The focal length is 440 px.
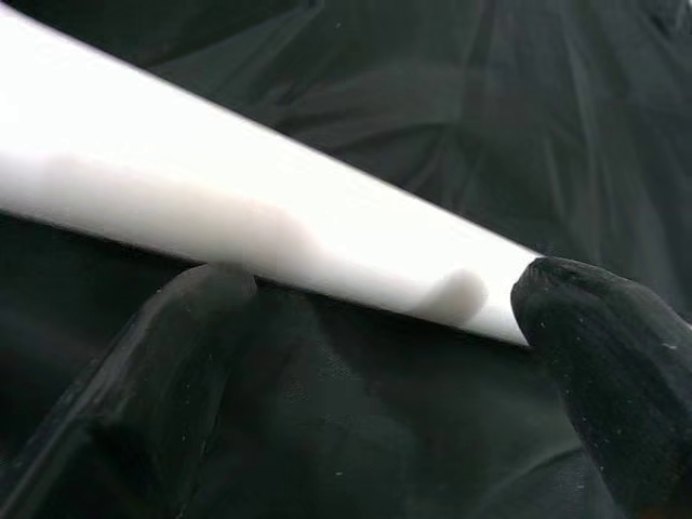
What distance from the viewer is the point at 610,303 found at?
0.07m

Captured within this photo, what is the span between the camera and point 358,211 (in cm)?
10.6

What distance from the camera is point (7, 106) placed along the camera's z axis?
2.89 inches

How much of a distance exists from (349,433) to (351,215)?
0.180 feet

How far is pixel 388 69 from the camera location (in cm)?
17.6

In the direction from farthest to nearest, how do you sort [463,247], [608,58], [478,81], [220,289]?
[608,58]
[478,81]
[463,247]
[220,289]

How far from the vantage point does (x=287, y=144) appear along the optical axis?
106 mm

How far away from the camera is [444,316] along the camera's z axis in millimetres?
120

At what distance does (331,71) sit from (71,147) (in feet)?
0.34

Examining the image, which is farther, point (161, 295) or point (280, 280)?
point (280, 280)

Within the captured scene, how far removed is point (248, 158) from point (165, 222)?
22 millimetres

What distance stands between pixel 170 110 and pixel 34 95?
2.3 cm

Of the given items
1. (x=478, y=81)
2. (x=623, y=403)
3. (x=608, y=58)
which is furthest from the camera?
(x=608, y=58)

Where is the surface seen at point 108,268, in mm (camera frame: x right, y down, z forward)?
(-56, 2, 100)

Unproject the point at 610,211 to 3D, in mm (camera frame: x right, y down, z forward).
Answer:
(133, -24, 224)

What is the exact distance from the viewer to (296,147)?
107mm

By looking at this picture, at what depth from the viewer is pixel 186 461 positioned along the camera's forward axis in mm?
67

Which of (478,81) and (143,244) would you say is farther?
(478,81)

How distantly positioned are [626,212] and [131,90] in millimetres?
242

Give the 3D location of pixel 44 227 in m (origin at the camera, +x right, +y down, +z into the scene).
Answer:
(-0.069, -0.007, 0.097)

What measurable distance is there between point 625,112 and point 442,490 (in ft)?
0.97

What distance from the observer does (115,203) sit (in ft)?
0.28

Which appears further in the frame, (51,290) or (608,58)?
(608,58)
